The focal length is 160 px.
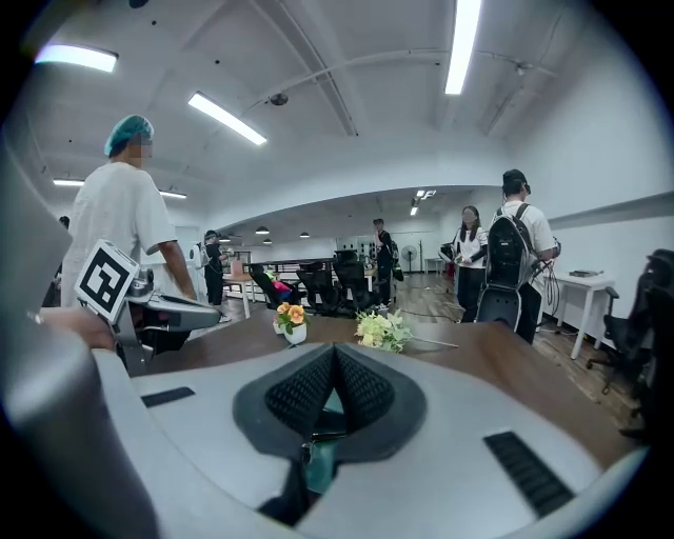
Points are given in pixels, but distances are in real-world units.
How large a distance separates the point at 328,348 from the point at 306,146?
12.159ft

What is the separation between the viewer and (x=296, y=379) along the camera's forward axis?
7.1 cm

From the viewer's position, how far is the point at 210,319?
0.18 m

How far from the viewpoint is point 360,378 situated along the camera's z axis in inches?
3.13

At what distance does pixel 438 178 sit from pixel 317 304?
2.70m

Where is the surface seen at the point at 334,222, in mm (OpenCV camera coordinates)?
(-134, -1362, 4798)

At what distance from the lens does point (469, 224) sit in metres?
1.55

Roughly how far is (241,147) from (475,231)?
14.608 ft

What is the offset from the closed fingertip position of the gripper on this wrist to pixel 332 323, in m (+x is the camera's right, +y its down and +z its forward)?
(-0.021, 0.200, 0.573)

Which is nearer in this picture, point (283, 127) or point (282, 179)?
point (283, 127)

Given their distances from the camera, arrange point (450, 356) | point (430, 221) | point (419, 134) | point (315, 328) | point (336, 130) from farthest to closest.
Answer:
point (430, 221) > point (336, 130) > point (419, 134) > point (315, 328) > point (450, 356)

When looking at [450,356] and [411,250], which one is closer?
[450,356]

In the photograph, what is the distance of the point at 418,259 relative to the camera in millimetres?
4826

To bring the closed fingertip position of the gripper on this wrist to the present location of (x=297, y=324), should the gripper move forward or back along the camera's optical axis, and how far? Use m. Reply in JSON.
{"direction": "forward", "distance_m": 0.394}

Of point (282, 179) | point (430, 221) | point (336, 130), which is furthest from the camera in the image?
point (430, 221)

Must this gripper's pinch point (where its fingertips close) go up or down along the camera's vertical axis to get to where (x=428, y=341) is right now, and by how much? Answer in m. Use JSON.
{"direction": "down", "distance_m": 0.197}

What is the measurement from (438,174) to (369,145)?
4.234ft

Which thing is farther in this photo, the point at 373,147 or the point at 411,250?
the point at 411,250

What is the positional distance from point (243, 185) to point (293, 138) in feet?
5.71

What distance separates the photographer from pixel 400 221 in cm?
481.9

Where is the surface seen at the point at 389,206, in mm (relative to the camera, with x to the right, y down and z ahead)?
(1632, -1942, 4841)

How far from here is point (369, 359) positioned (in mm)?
83

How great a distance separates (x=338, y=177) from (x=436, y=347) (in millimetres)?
2958

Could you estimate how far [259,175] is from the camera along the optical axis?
3.21m

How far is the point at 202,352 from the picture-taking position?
425mm

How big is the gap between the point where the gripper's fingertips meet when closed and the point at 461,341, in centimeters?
56.1

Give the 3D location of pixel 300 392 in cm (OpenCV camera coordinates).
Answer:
(-2.1, 6.9, 7.3)
